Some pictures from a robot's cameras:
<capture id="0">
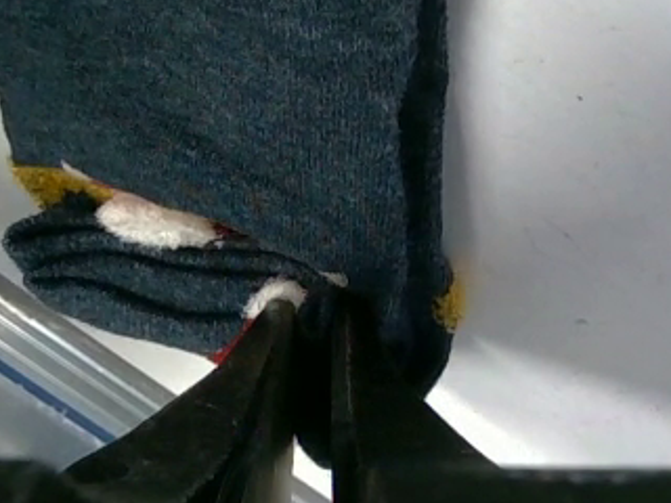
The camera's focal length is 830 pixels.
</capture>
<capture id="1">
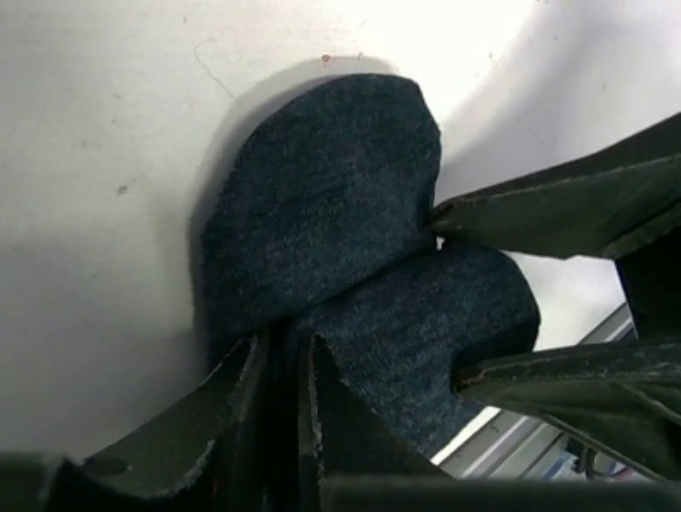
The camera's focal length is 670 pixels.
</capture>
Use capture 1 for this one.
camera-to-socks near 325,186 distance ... 0.145 m.
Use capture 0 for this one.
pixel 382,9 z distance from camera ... 0.090 m.
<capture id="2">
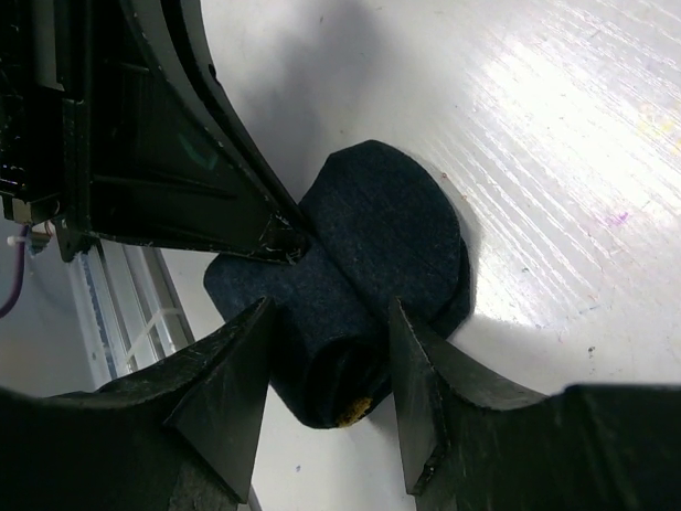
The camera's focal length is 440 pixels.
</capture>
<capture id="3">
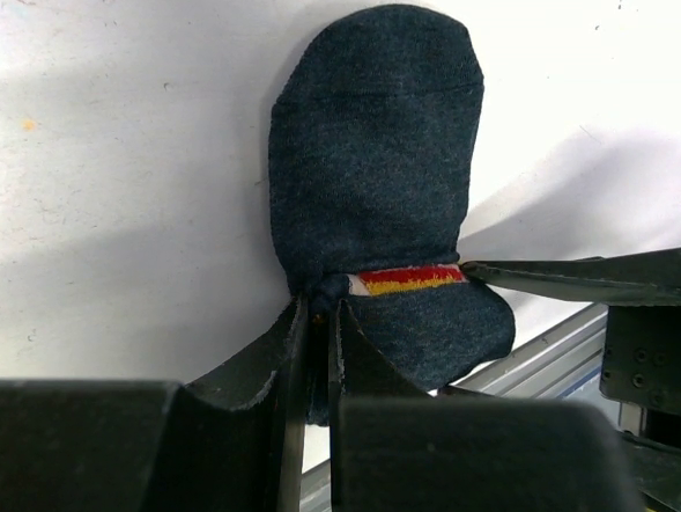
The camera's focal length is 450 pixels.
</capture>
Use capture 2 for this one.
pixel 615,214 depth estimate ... 0.121 m.
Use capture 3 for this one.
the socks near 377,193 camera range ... 0.144 m.
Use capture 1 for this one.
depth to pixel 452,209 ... 0.174 m.
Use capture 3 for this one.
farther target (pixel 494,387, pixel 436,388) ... Pixel 494,387.
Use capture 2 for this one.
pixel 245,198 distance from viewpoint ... 0.166 m.
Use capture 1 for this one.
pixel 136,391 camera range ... 0.132 m.
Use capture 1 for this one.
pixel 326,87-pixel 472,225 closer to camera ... Pixel 326,87.
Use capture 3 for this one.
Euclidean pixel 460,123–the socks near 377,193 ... 0.039 m.
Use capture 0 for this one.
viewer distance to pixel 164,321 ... 0.157 m.
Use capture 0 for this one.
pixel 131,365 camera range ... 0.259 m.
